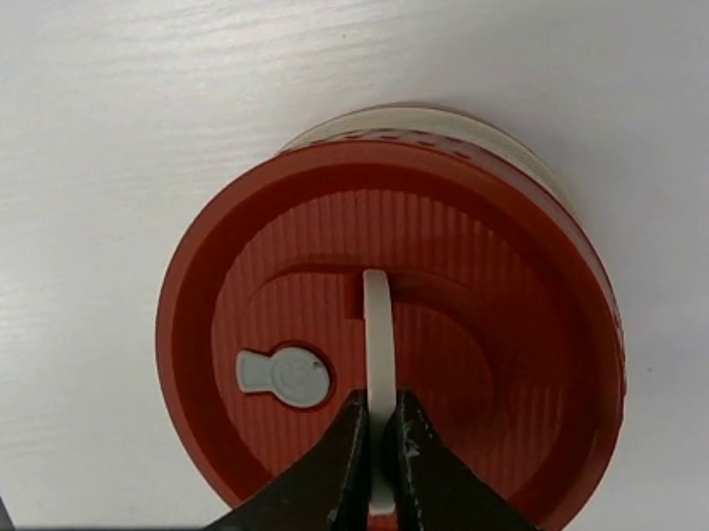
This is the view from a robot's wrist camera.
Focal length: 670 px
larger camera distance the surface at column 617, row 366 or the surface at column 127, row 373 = surface at column 127, row 373
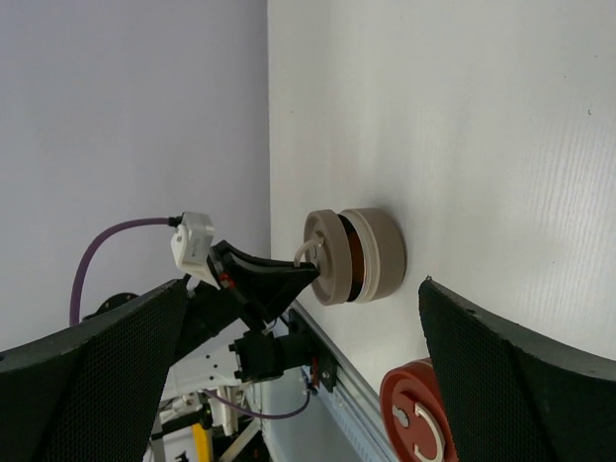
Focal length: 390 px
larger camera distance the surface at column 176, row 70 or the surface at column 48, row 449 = surface at column 176, row 70
